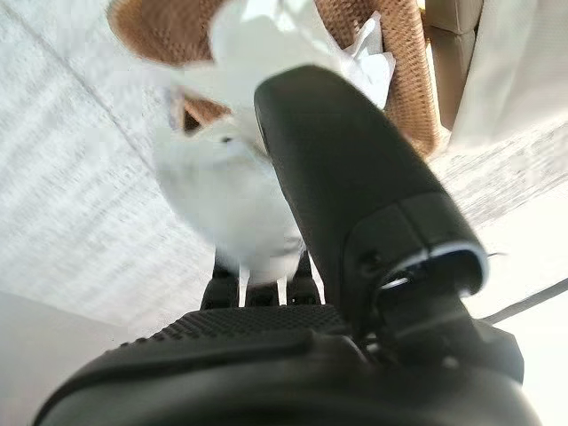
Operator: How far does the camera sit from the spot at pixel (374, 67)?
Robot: 44.8 centimeters
